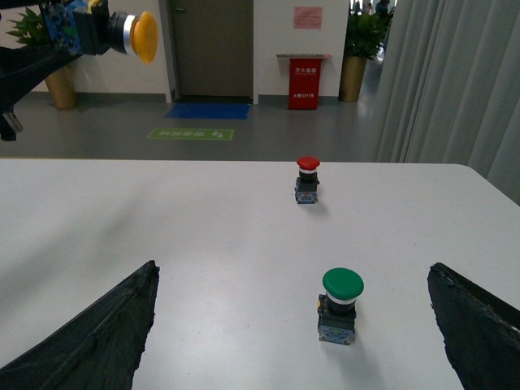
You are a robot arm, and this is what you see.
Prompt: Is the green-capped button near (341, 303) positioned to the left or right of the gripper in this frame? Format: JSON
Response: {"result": "right"}

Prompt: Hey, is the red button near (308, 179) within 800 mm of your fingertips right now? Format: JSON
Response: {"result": true}

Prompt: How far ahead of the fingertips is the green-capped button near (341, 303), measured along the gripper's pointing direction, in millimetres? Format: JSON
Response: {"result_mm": 130}

